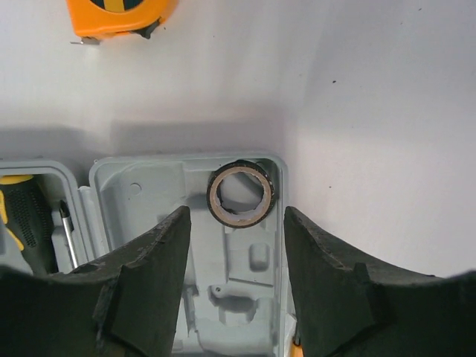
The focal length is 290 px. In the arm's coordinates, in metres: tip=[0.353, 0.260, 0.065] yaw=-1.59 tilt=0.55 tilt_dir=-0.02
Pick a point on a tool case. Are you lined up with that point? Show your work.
Tool case: pixel (236, 300)
Going straight down, the gripper lands at: (236, 180)
Gap right in the picture ≈ 0.001 m
Gap up in the picture ≈ -0.097 m
Picture right, in the arm's axes = (cos(yaw), sin(yaw)) = (cos(-1.59), sin(-1.59)) = (-0.019, -1.000)
Picture up, in the arm's axes = (-sin(yaw), cos(yaw)) = (1.000, -0.019)
Move = gap right × picture right + gap up × picture up = 0.001 × (-0.019, -1.000) + (-0.097) × (1.000, -0.019) = (-0.097, 0.001) m
New position = tip + move = (0.353, 0.260) + (-0.097, 0.001) = (0.256, 0.261) m
Length of the move = √((-0.097)² + 0.001²) = 0.097 m
Lined up (within 0.02 m)? 0.097 ≥ 0.02, so no
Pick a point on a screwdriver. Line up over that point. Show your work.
Screwdriver: pixel (25, 211)
Going straight down, the gripper lands at: (236, 180)
Gap right in the picture ≈ -0.133 m
Gap up in the picture ≈ -0.016 m
Picture right, in the arm's axes = (cos(yaw), sin(yaw)) = (cos(-1.59), sin(-1.59)) = (-0.019, -1.000)
Picture up, in the arm's axes = (-sin(yaw), cos(yaw)) = (1.000, -0.019)
Move = gap right × picture right + gap up × picture up = -0.133 × (-0.019, -1.000) + (-0.016) × (1.000, -0.019) = (-0.013, 0.133) m
New position = tip + move = (0.353, 0.260) + (-0.013, 0.133) = (0.340, 0.393) m
Length of the move = √((-0.013)² + 0.133²) = 0.134 m
Lined up to begin with (within 0.02 m)? 0.134 ≥ 0.02, so no
